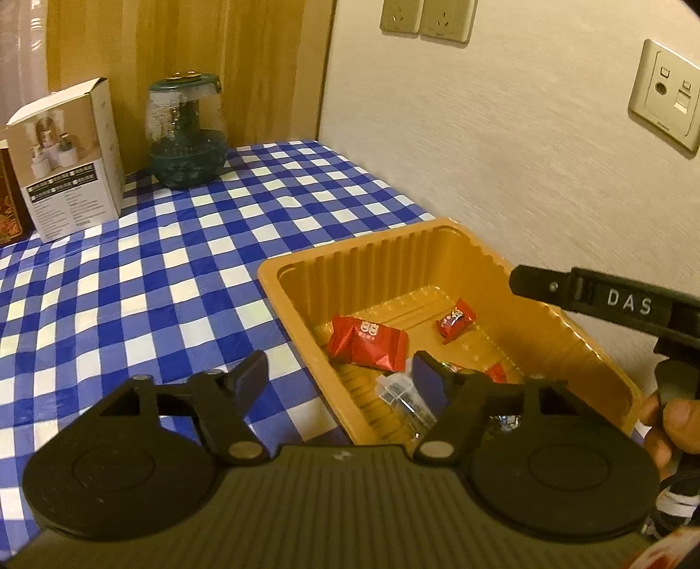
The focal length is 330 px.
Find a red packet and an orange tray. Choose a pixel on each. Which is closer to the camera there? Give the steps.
Red packet: pixel (361, 342), depth ≈ 24.4 cm
Orange tray: pixel (402, 277), depth ≈ 31.3 cm
Compare the depths: 24.4 < 31.3
Closer to the camera: red packet
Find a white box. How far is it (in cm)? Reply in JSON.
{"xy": [78, 125], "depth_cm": 26.0}
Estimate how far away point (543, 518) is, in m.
0.035
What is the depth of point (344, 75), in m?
0.518
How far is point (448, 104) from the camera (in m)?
0.375
